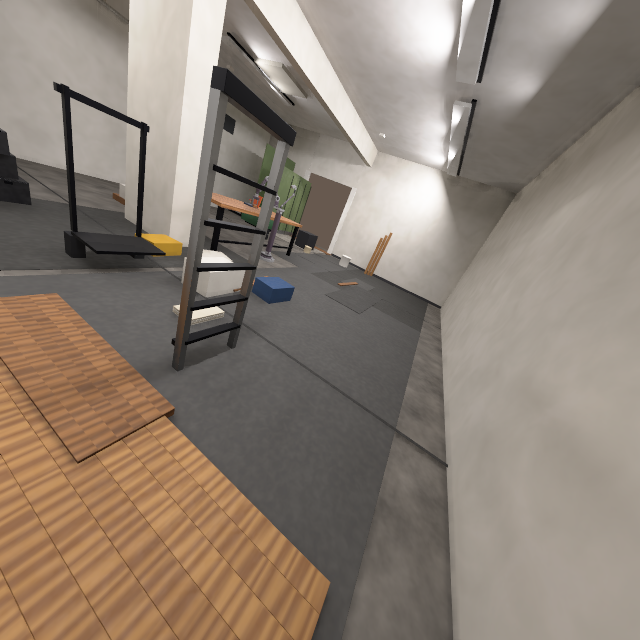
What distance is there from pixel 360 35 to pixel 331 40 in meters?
0.574

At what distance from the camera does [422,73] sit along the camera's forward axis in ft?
10.769

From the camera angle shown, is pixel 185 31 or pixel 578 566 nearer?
pixel 578 566

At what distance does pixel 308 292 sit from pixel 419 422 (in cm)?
247.0

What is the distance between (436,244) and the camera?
683.4cm

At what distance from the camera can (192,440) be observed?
1134mm

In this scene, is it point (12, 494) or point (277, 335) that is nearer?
point (12, 494)

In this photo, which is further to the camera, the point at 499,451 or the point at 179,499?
the point at 499,451

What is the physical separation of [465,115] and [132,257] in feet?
16.762

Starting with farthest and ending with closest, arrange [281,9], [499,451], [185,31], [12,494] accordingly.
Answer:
1. [281,9]
2. [185,31]
3. [499,451]
4. [12,494]

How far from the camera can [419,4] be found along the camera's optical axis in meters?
2.394

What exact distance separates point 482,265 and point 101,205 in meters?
6.950

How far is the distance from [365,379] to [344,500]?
1116 mm

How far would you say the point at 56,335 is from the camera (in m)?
1.292

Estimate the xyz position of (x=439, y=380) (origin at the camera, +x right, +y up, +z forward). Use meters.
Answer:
(1.448, -0.733, 2.775)

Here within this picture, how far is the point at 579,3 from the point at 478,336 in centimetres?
286.6

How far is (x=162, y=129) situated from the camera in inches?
110.52

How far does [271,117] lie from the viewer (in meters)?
1.092

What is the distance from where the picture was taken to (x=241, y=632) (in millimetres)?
683

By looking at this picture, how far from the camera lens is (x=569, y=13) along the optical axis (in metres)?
1.959

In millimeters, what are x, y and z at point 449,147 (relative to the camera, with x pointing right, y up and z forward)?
(2666, 3552, 4716)

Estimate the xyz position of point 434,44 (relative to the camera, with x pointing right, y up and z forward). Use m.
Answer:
(1.382, 3.326, 2.765)

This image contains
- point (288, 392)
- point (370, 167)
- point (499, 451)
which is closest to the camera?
point (499, 451)
